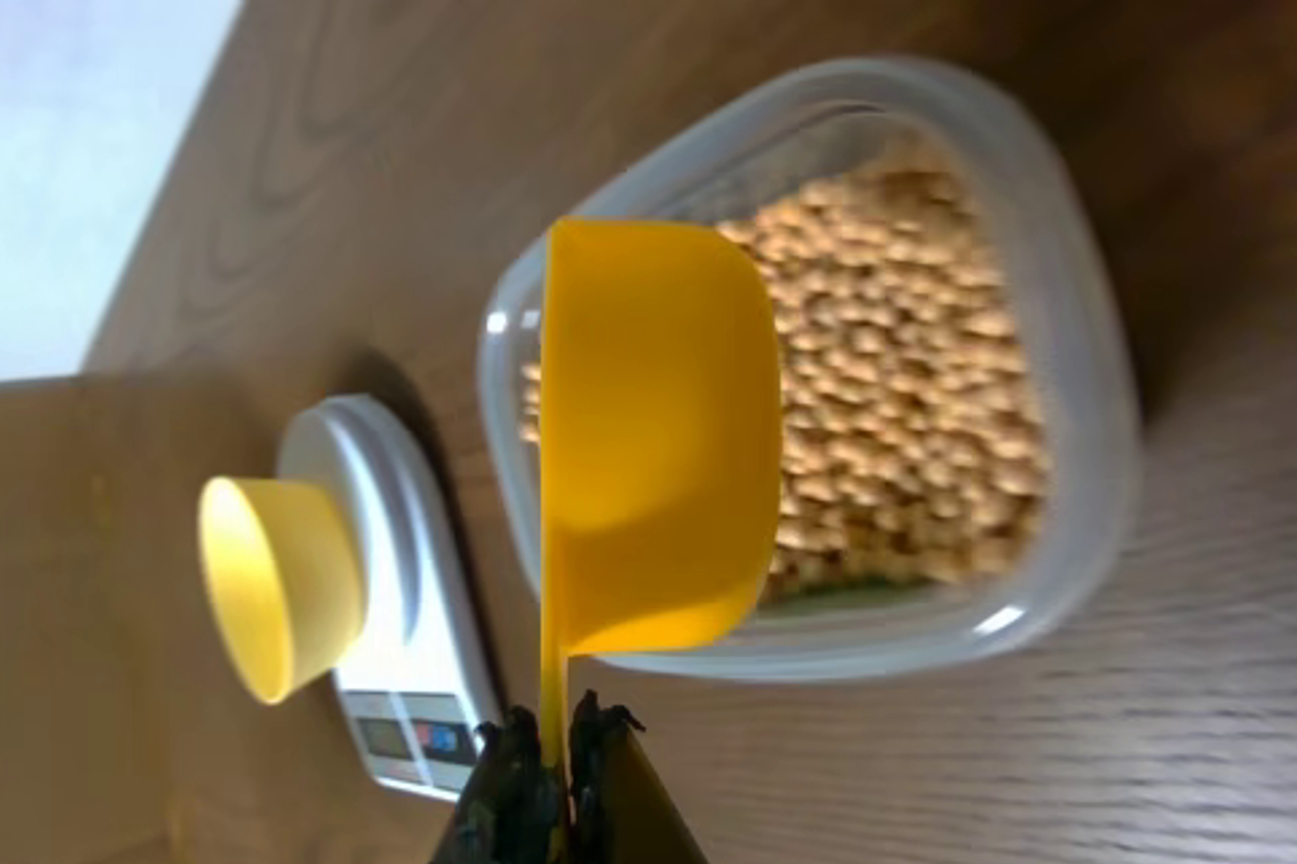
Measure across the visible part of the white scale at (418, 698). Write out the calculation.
True span ~ 21.6 cm
Opposite edges: (336, 399), (444, 797)
Span in the image = sqrt((444 - 336)**2 + (797 - 399)**2) = 412 px
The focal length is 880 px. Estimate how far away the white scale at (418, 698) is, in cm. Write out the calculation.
Distance from the camera = focal length * true span / span in the image = 880 * 21.6 / 412 = 46.1 cm
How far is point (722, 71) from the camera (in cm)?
26.2
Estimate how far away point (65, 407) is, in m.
1.13
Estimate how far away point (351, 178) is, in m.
0.46
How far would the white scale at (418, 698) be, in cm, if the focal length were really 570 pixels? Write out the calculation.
Distance from the camera = focal length * true span / span in the image = 570 * 21.6 / 412 = 29.9 cm
